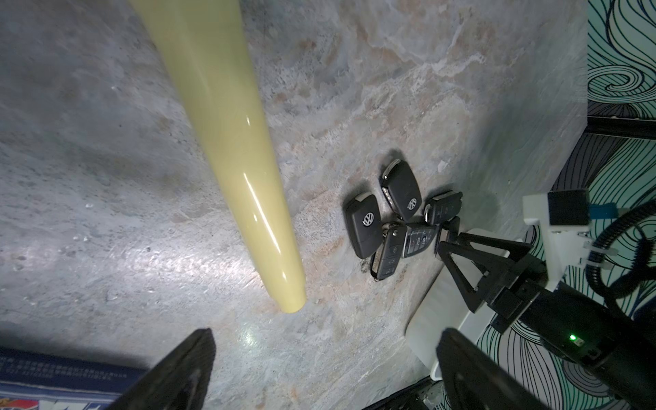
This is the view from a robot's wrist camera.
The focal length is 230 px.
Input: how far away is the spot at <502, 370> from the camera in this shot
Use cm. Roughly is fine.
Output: The depth is 7cm.
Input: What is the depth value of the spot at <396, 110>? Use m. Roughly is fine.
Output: Somewhere near 0.20m.
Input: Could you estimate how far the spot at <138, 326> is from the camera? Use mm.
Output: I'd estimate 144mm.
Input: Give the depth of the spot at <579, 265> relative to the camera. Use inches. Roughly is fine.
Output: Close to 9in.
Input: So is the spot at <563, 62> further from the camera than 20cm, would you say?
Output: yes
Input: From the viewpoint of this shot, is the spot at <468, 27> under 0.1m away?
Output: no
